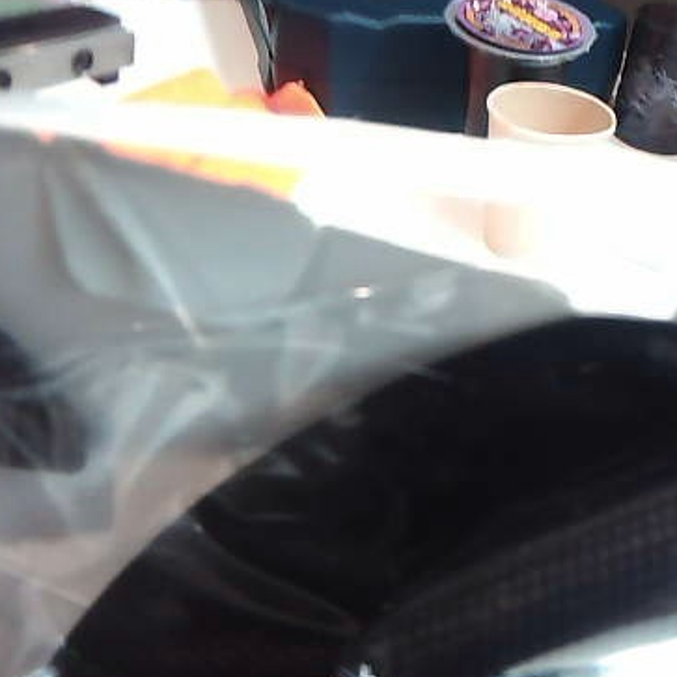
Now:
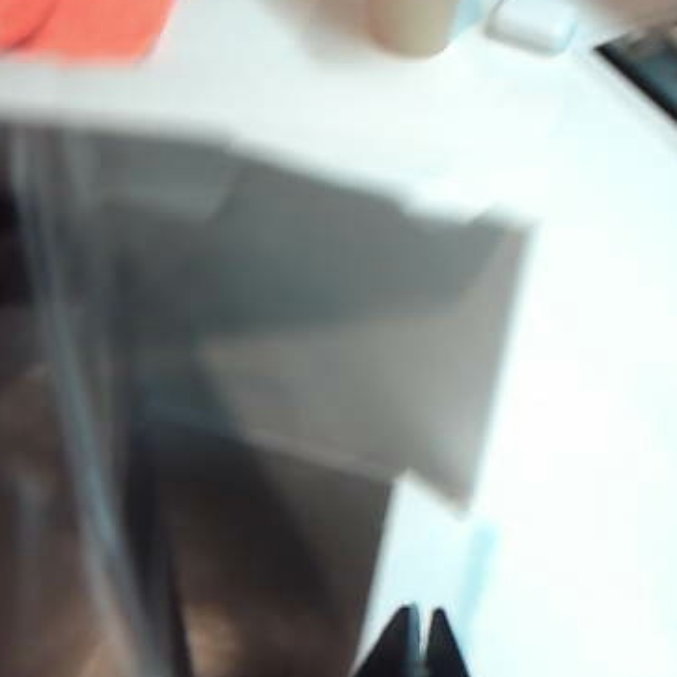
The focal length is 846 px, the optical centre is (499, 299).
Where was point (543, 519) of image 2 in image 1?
out of view
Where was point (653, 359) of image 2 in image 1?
out of view
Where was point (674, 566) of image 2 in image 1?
out of view
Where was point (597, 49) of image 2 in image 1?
out of view
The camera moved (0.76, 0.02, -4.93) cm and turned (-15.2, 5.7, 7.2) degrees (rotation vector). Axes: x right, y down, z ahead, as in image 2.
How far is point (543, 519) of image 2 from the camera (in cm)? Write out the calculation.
Match in image 1: out of view, so can't triangulate
Depth ~ 35.8 cm
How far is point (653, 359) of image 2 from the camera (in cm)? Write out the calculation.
Match in image 1: out of view, so can't triangulate
Depth ~ 42.0 cm
